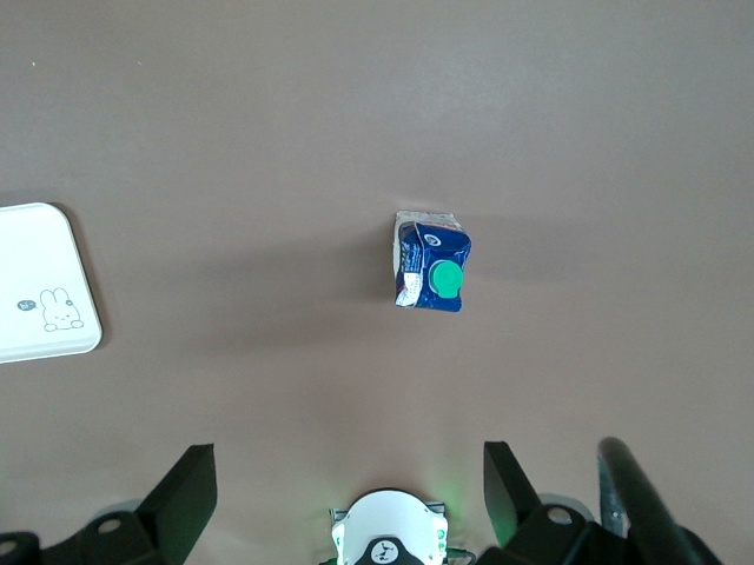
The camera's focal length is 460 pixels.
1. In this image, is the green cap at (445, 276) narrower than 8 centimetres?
Yes
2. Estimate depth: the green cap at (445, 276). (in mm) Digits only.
427
